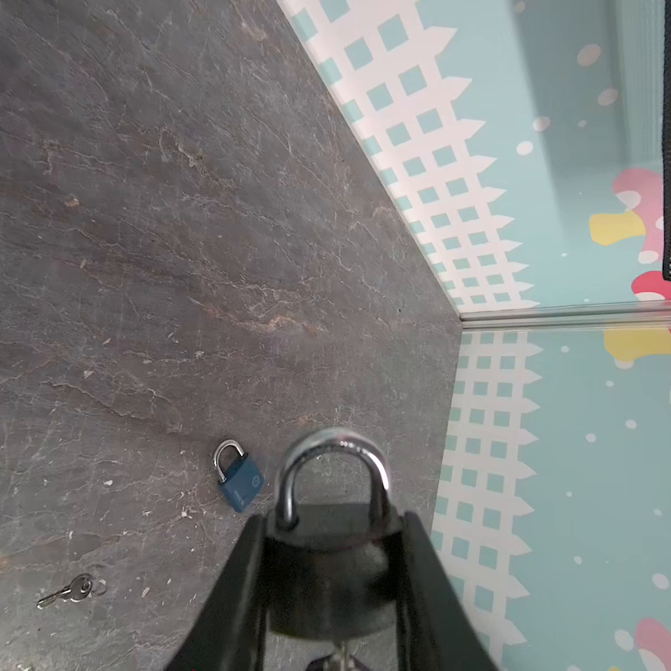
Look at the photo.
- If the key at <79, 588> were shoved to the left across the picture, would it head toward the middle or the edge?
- the edge
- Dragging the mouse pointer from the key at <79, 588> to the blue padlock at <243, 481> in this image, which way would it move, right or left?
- right
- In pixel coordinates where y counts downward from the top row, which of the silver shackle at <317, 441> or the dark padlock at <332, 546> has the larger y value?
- the dark padlock
